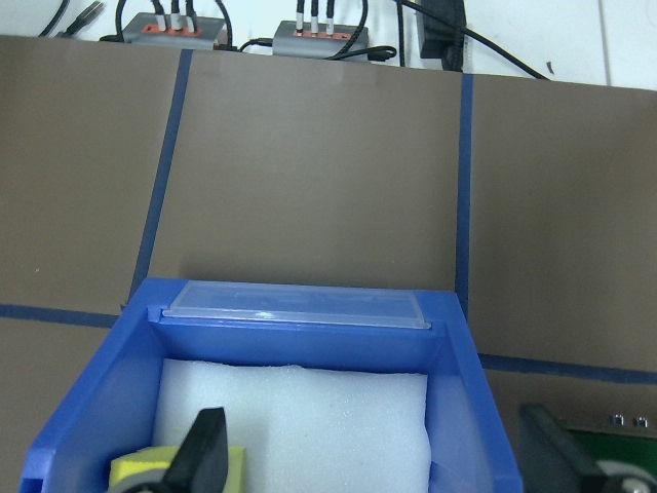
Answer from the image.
Which one's further back, the surface at 82,216 or the yellow block?

The surface at 82,216.

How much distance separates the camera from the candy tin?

No candy tin visible.

Which is closer: the surface at 108,153, the surface at 415,427?

The surface at 415,427.

